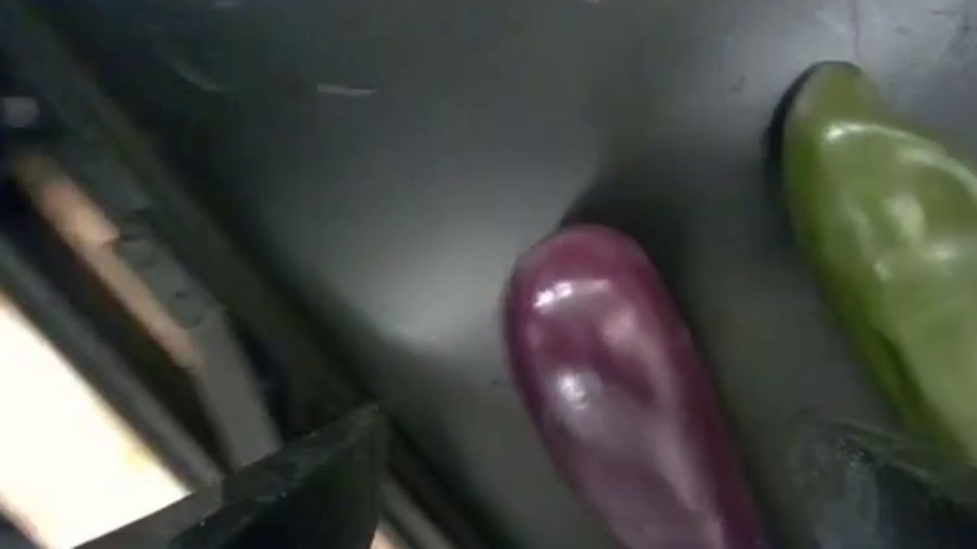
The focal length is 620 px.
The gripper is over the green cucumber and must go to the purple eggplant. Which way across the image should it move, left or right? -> left
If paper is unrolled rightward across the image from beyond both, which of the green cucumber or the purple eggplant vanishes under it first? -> the purple eggplant
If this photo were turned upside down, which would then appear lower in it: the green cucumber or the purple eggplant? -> the green cucumber
